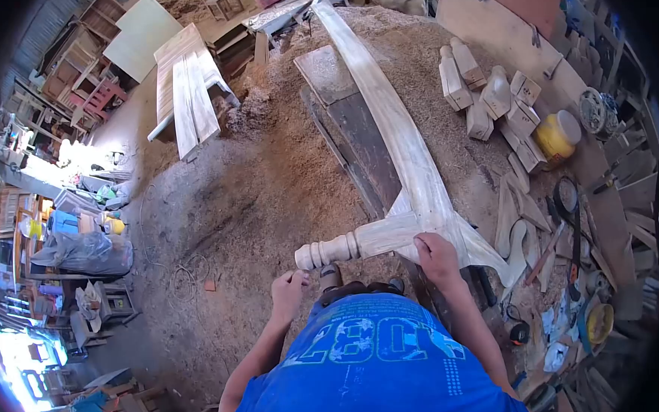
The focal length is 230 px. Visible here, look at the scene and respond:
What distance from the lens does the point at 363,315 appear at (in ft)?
1.027

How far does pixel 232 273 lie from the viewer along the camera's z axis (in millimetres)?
1413

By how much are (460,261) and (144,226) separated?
2.283m

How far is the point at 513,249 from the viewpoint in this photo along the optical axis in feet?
1.743

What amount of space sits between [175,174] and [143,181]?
49.8 cm

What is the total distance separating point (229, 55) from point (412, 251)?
7.777 ft

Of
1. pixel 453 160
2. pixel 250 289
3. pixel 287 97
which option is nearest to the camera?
pixel 453 160

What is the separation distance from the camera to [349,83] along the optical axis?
2.543 ft

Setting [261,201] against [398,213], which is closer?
[398,213]

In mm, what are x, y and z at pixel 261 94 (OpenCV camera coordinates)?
(-490, -827, 1513)

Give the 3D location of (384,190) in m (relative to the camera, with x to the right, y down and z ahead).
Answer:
(0.159, -0.044, 0.655)

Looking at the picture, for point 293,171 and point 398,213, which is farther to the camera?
point 293,171

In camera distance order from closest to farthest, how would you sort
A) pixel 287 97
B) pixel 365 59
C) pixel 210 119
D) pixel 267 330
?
pixel 267 330, pixel 365 59, pixel 210 119, pixel 287 97

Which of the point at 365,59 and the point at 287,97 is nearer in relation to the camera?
the point at 365,59

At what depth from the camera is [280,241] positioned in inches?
55.62

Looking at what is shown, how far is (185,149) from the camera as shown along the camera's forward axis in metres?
0.855

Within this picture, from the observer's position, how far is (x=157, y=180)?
171.5 cm

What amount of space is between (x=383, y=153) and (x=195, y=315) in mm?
1675

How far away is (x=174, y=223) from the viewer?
5.151 ft

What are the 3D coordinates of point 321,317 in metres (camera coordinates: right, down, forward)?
(-0.011, 0.182, 0.346)

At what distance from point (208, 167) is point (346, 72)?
1366mm

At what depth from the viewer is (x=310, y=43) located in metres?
1.294

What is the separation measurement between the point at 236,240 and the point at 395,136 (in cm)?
122.4
